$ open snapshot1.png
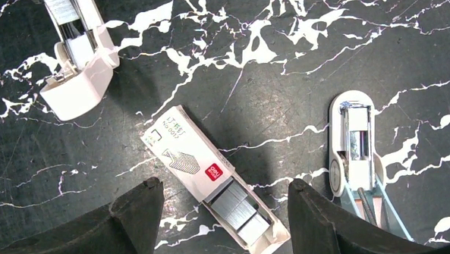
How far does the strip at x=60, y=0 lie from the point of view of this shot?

18.7 centimeters.

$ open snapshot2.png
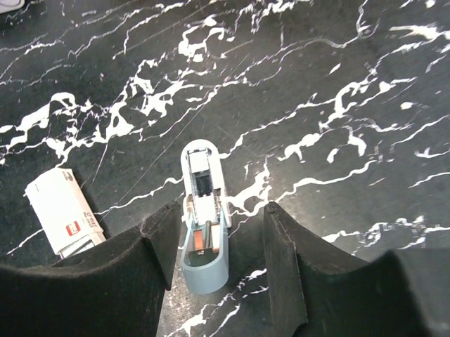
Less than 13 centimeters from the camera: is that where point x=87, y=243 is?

No.

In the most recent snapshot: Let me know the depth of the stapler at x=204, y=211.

20.1 centimeters.

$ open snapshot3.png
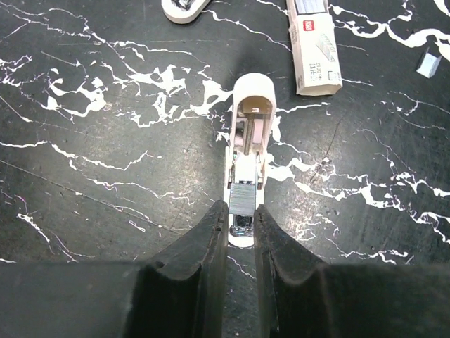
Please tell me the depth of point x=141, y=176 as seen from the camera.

21.4 centimeters.

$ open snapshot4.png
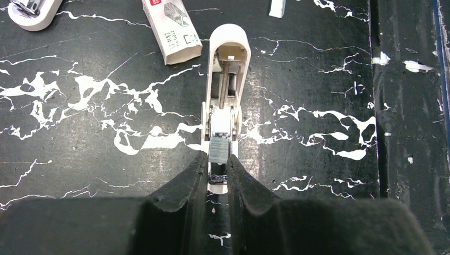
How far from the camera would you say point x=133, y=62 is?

18.2 centimeters.

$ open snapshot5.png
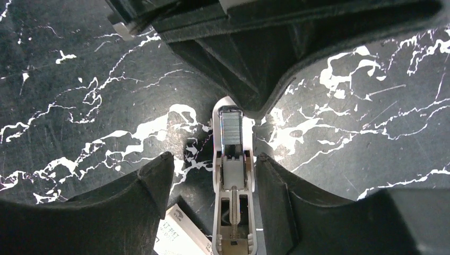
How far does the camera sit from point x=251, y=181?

14.9 centimeters.

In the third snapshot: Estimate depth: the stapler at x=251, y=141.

15.6 centimeters.

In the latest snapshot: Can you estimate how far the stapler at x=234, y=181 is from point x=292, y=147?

5.3 centimeters.

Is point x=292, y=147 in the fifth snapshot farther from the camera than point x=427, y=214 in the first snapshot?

No.

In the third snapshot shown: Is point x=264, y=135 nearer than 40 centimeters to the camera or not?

Yes.

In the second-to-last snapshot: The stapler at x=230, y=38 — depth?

11.6 centimeters.

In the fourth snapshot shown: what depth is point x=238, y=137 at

18.2 centimeters.

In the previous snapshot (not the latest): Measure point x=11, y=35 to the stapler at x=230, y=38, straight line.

17.7 centimeters.

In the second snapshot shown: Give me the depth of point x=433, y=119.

21.7 centimeters.

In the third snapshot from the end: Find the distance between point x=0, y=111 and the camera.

21.8 centimeters.

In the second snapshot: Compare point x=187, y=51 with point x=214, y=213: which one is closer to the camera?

Point x=214, y=213.

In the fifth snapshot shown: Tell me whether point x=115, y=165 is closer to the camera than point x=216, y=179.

No.

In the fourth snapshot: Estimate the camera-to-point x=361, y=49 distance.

21.1 centimeters.

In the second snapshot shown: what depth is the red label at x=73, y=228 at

20.7 centimeters.

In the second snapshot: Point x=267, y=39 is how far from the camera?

24.3 centimeters.

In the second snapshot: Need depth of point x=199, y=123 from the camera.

23.4 centimeters.

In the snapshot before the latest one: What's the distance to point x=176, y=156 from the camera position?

17.4 centimeters.

